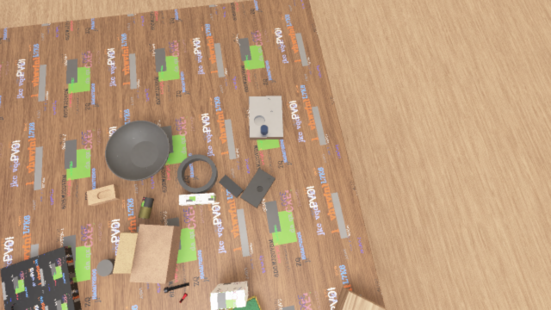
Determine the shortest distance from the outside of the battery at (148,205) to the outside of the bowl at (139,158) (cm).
4.2 centimetres
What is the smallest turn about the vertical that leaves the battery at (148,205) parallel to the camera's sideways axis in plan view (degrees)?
82 deg
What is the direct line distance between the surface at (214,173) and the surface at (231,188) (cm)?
5.5 centimetres
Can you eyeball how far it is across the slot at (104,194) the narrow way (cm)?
1.8 centimetres
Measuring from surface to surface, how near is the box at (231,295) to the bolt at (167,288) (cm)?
6.7 centimetres
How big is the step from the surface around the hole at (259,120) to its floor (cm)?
1.2 centimetres
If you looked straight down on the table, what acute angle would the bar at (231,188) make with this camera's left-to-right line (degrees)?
40 deg
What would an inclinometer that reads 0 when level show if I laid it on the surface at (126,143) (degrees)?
30 deg
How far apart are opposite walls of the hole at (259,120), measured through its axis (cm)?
3.0 centimetres
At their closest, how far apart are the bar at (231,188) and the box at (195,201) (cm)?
2.7 centimetres
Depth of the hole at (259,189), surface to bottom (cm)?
0.9 centimetres
